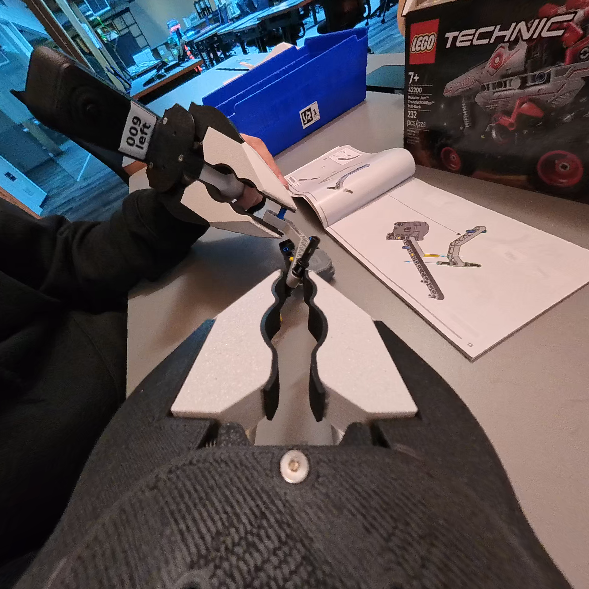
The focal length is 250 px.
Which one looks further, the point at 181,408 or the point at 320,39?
the point at 320,39

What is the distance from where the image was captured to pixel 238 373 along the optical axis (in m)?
0.074

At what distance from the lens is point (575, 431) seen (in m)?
0.134

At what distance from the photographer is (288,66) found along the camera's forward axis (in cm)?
56.1

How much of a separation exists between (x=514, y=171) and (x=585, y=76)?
7.7 cm

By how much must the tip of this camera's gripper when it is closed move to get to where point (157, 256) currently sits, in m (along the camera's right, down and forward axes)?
(-0.186, -0.037, 0.184)

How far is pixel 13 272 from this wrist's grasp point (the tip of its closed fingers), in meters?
0.332

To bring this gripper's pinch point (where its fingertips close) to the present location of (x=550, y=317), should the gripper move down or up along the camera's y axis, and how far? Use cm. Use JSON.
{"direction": "down", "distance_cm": 3.0}

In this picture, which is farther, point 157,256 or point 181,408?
point 157,256

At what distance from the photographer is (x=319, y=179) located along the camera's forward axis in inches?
14.43

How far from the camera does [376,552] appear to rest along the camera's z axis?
0.130 feet

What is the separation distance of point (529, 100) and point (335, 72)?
35.5 centimetres

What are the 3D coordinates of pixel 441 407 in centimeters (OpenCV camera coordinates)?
(3.9, 3.0, 6.5)

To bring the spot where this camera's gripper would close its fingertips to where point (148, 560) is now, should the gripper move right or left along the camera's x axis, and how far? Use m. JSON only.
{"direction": "left", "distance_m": 0.023}

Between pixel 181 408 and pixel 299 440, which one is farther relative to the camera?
pixel 299 440

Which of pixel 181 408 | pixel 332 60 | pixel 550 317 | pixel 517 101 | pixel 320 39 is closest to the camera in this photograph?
pixel 181 408

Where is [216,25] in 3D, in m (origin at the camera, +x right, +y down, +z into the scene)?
(-1.385, -4.765, 4.384)

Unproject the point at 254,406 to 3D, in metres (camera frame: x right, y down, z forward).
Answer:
(-0.011, 0.031, 0.069)

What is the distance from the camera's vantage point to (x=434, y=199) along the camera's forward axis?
0.270m

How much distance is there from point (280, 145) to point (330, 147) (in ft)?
0.347

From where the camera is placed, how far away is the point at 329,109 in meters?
0.477

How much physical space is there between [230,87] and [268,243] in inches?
17.93

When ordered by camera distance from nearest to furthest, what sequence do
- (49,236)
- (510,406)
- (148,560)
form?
1. (148,560)
2. (510,406)
3. (49,236)

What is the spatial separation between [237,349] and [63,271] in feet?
1.164

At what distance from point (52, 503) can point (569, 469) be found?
342 millimetres

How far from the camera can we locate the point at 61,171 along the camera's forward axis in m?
4.445

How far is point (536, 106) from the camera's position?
0.198m
